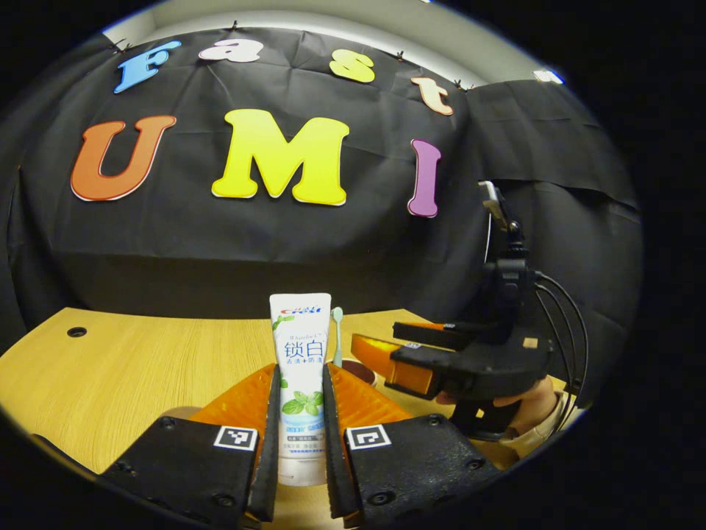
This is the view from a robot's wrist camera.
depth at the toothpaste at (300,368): 4.9 inches
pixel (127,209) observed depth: 13.0 inches
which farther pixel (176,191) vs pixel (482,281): pixel (482,281)
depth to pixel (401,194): 27.8 inches
